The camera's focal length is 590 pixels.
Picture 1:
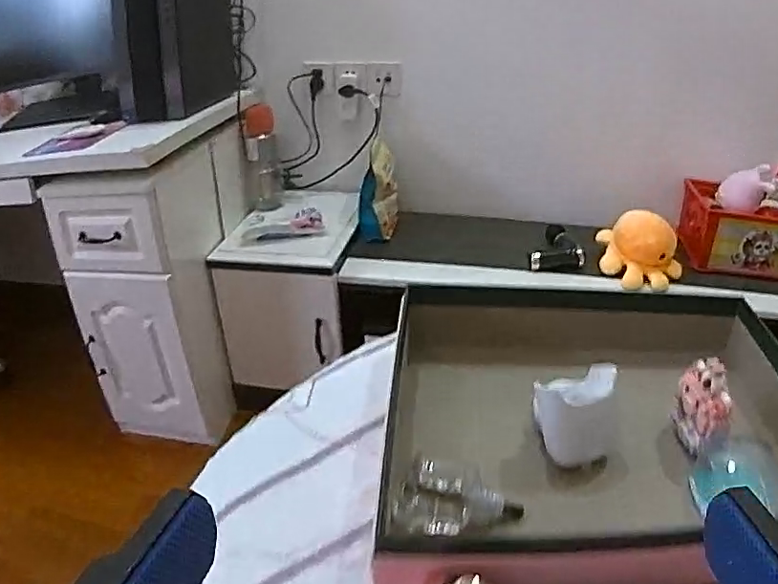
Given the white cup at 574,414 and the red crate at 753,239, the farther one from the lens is the red crate.
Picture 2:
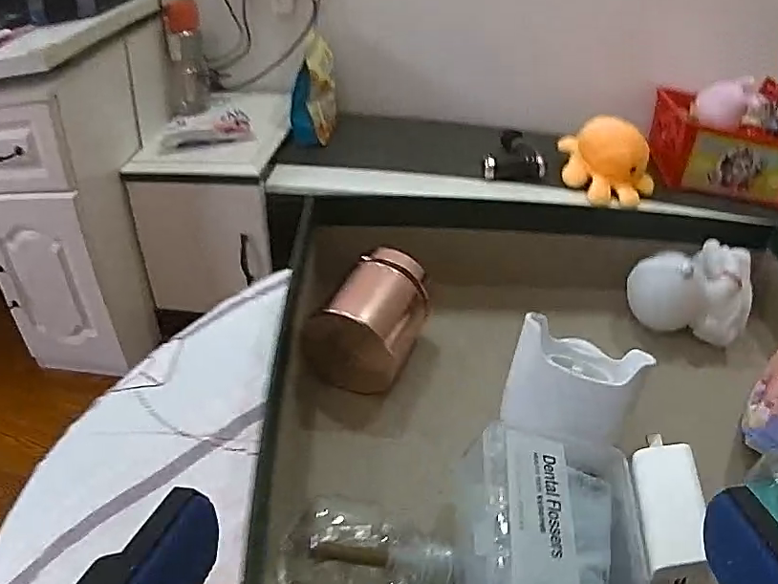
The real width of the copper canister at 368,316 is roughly 4 centimetres.
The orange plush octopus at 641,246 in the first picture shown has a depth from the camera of 120 centimetres.
